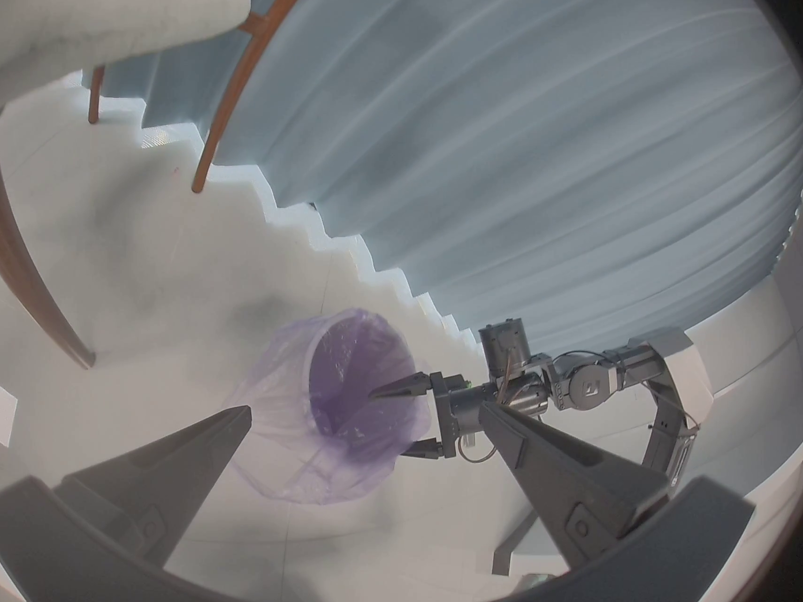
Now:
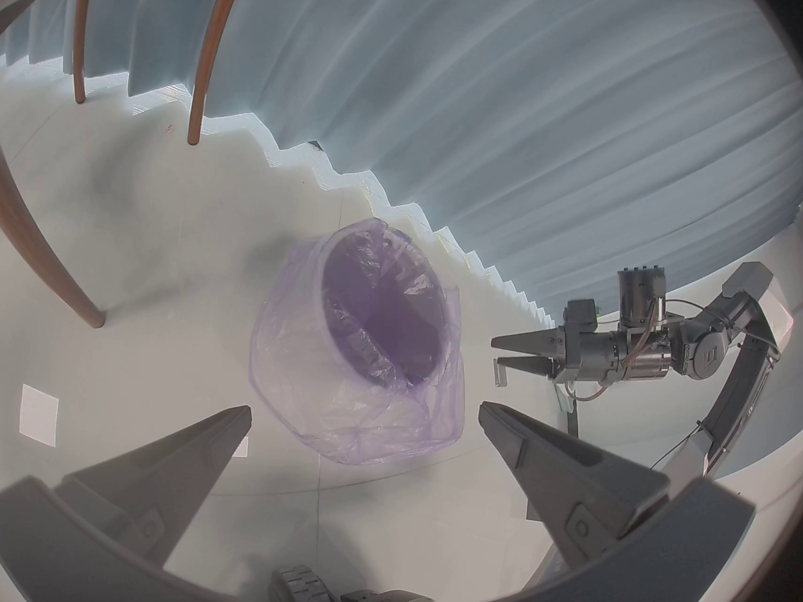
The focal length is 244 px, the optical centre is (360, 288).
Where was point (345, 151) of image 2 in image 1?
[339, 218]
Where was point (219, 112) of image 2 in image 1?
[226, 161]
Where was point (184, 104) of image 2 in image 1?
[193, 147]
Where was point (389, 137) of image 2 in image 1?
[382, 210]
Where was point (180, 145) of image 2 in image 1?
[184, 190]
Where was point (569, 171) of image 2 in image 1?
[546, 250]
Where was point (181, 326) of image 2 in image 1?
[167, 377]
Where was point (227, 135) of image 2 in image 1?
[230, 185]
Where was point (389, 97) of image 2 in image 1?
[387, 176]
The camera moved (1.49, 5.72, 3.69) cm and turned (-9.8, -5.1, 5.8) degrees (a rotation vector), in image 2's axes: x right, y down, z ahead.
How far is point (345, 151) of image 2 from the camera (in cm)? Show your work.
Match in image 1: (339, 218)
Lens distortion: too large to triangulate
Depth by eye: about 59.0 cm
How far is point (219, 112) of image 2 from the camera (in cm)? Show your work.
Match in image 1: (226, 161)
Lens distortion: too large to triangulate
Depth by eye: about 46.0 cm
